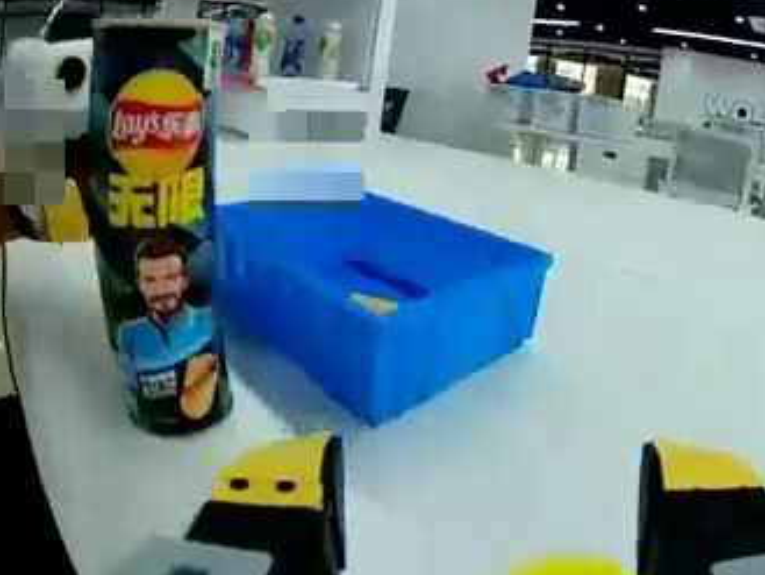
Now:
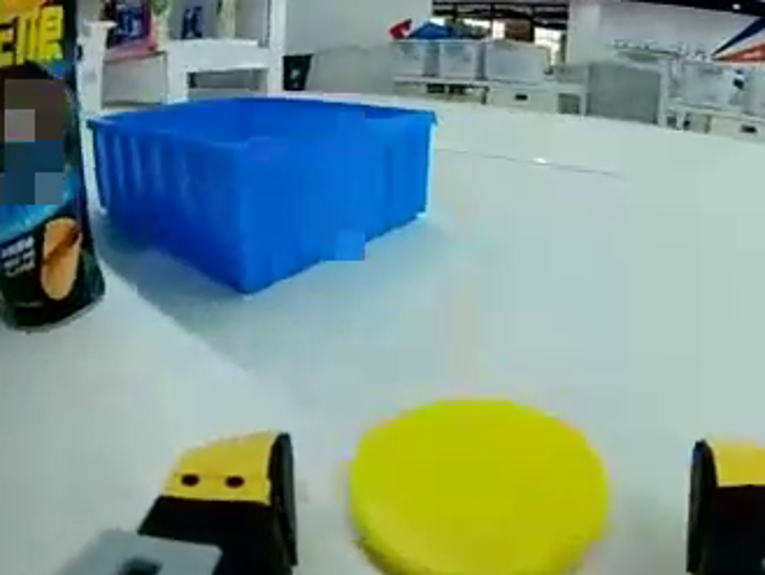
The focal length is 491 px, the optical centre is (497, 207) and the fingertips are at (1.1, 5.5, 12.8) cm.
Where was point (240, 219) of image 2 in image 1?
[378, 372]
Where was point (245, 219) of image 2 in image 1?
[381, 371]
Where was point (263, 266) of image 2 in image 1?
[390, 402]
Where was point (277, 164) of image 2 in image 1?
[412, 318]
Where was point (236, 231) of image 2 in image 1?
[372, 380]
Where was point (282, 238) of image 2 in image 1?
[408, 376]
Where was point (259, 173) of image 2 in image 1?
[395, 328]
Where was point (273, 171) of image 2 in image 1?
[408, 324]
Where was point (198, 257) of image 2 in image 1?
[326, 380]
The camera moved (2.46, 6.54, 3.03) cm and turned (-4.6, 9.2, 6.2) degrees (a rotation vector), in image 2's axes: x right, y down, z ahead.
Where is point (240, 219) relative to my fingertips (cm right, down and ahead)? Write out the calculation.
In image 1: (378, 372)
Lens distortion: too large to triangulate
Depth by eye ≈ 19.8 cm
Right of the camera ≈ -11.5 cm
Down from the camera ≈ 0.6 cm
From the fingertips = (right, down, depth) - fingertips = (-11.5, 0.6, 19.8) - (1.1, 5.5, 12.8) = (-12.6, -4.9, 7.0) cm
Between the fingers? no
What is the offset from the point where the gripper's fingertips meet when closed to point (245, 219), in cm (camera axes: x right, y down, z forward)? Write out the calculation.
In image 1: (381, 371)
Lens distortion: too large to triangulate
Depth by eye ≈ 20.0 cm
Right of the camera ≈ -11.4 cm
Down from the camera ≈ 0.6 cm
From the fingertips = (right, down, depth) - fingertips = (-11.4, 0.6, 20.0) - (1.1, 5.5, 12.8) = (-12.5, -4.9, 7.2) cm
Between the fingers? no
